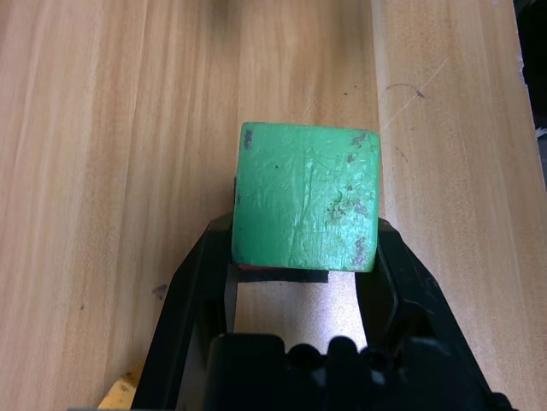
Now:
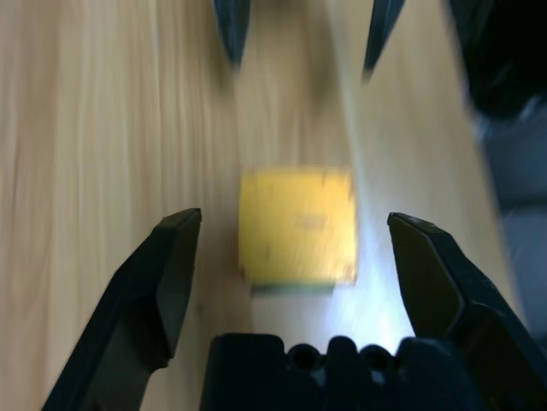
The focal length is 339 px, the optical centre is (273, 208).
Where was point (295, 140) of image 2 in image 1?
[310, 94]
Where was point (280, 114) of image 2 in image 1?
[295, 61]
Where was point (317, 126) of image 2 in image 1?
[339, 79]
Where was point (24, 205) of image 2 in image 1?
out of view
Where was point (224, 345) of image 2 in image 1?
on the gripper
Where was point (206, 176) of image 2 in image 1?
[193, 125]
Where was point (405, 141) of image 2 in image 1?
[446, 109]
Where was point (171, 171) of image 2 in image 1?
[149, 114]
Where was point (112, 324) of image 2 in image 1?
on the gripper
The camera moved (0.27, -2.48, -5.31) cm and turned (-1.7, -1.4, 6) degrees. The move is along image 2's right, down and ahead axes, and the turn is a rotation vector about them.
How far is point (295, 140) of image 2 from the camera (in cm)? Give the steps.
Same point in image 1: (310, 94)
Lens distortion: small
Corrected for the turn = (310, 94) rotated by (1.7, 1.4, -6) degrees = (306, 79)
Shift in y = 79 − 140 = -61 px
Pixels from centre = 79 − 208 = -129 px
Depth = (focal length × move down − pixels from centre × move ahead) ÷ shift = (339 × (-2.48) − (-129) × (-5.31)) ÷ (-61) = (-840.72 − 684.99) ÷ (-61) = -1525.71 ÷ (-61) = 25.0 cm
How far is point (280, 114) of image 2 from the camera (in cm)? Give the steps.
Same point in image 1: (295, 61)
Lens distortion: small
Corrected for the turn = (295, 61) rotated by (1.7, 1.4, -6) degrees = (287, 47)
Shift in y = 47 − 114 = -67 px
Pixels from centre = 47 − 208 = -161 px
Depth = (focal length × move down − pixels from centre × move ahead) ÷ shift = (339 × (-2.48) − (-161) × (-5.31)) ÷ (-67) = (-840.72 − 854.91) ÷ (-67) = -1695.63 ÷ (-67) = 25.3 cm
